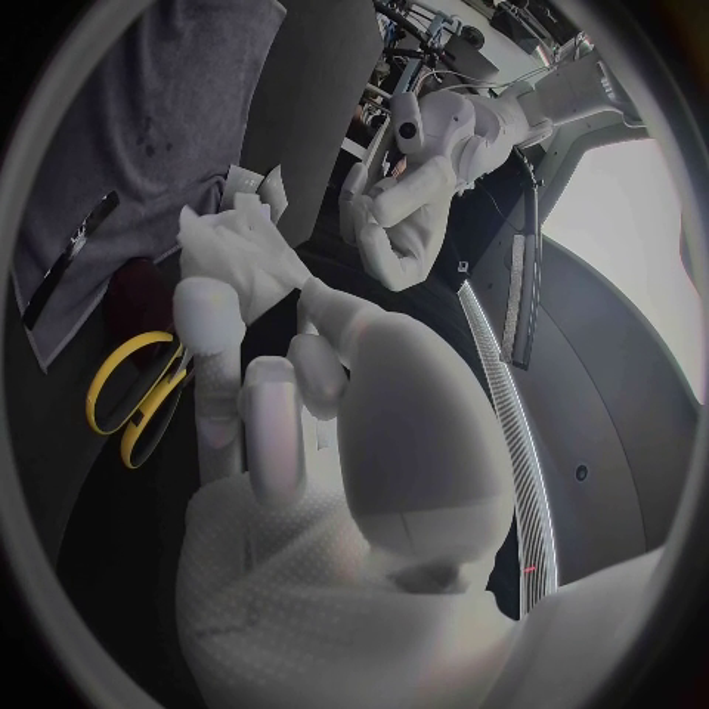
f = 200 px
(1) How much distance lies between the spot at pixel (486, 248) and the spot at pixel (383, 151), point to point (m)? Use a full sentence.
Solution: The estimated distance from the spot at pixel (383, 151) to the spot at pixel (486, 248) is 1.521 m.
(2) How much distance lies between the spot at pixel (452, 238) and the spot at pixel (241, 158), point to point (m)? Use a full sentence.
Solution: The estimated distance from the spot at pixel (241, 158) to the spot at pixel (452, 238) is 2.361 m.
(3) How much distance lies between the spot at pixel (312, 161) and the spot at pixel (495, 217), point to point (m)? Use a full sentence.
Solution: The estimated distance from the spot at pixel (495, 217) to the spot at pixel (312, 161) is 2.385 m.
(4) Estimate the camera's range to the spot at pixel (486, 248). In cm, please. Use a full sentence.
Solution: The distance from the camera to the spot at pixel (486, 248) is 187.9 cm.
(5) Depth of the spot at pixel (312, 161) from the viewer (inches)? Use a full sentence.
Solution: Along the camera's viewing axis, the spot at pixel (312, 161) is 16.2 in out.
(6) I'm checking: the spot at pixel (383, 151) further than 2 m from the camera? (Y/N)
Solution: N
